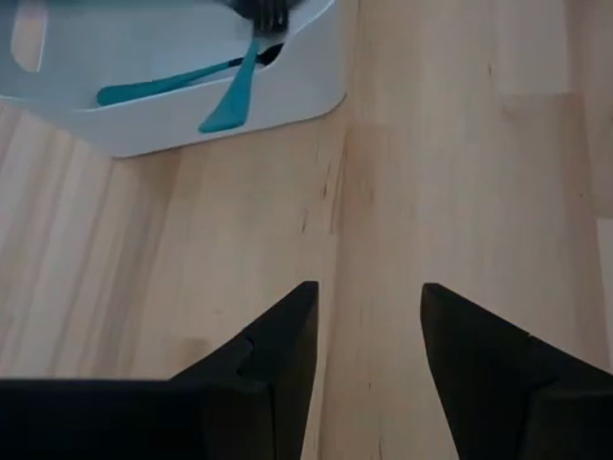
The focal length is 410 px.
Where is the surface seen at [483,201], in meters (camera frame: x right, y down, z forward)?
(0.099, -0.016, 0.224)

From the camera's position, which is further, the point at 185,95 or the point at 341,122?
the point at 341,122

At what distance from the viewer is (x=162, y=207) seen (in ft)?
0.891

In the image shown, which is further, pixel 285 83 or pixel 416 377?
pixel 285 83

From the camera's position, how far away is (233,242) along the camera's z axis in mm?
252

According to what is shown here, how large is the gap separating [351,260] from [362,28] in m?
0.163

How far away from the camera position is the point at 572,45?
241 mm

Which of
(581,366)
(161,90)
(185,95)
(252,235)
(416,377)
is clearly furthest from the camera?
(161,90)

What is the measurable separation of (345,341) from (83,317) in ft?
0.528

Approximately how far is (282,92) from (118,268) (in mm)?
148

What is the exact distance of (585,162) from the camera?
0.217 metres

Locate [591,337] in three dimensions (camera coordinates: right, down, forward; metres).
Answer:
(0.139, 0.053, 0.190)

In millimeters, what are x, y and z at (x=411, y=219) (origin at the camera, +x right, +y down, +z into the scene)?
(60, -6, 230)

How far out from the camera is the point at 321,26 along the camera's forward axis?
0.200 metres

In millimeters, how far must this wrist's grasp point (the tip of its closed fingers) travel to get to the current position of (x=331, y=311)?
119

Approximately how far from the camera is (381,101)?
0.259m

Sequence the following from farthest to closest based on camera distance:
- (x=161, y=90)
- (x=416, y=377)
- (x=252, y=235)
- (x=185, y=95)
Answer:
1. (x=161, y=90)
2. (x=252, y=235)
3. (x=185, y=95)
4. (x=416, y=377)

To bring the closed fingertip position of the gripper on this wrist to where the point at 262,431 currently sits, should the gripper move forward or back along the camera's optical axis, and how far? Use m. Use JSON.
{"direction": "back", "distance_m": 0.055}

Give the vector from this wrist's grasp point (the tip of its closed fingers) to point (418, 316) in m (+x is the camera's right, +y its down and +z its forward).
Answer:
(0.040, 0.025, 0.105)

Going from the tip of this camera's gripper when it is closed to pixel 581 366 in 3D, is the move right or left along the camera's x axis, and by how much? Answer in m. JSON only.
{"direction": "right", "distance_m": 0.025}

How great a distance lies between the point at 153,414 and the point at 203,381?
0.025 metres

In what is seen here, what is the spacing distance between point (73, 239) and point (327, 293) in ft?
0.570

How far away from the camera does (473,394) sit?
0.240 ft

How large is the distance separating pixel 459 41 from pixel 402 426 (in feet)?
0.762

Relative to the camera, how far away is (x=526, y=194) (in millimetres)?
219

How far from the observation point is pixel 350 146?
254 millimetres

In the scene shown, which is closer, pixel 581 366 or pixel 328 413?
pixel 581 366
